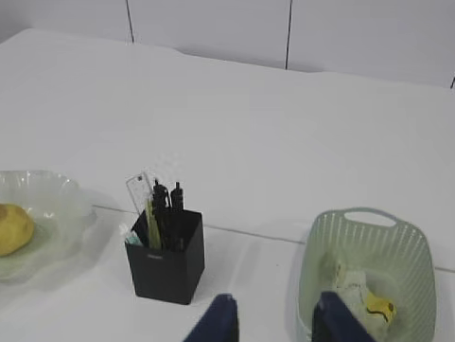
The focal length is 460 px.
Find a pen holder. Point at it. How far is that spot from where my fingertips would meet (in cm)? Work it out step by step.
Where the fingertips would meet: at (273, 307), depth: about 12.1 cm
Pen holder: at (166, 275), depth: about 57.1 cm
Ahead = object depth - fingertip depth = 57.1 - 12.1 = 45.0 cm
Right of the fingertips: about -13.6 cm
Down from the fingertips: about 5.5 cm
Distance = sqrt(ahead^2 + right^2 + down^2) = sqrt(45.0^2 + (-13.6)^2 + 5.5^2) = 47.3 cm
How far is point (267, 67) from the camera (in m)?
1.14
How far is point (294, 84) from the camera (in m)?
1.08
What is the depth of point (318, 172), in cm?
83.4
